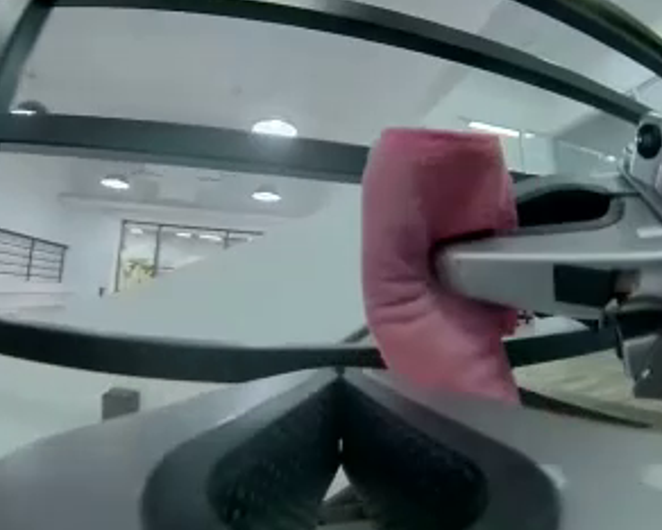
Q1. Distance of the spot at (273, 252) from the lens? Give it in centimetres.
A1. 160cm

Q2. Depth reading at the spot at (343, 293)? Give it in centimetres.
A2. 164cm

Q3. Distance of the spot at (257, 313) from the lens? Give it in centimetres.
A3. 157cm

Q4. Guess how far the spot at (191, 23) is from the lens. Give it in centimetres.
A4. 318cm

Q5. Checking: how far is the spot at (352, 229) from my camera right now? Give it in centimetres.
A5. 168cm

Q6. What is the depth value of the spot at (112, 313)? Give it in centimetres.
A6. 146cm

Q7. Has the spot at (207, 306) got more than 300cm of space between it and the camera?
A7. nope

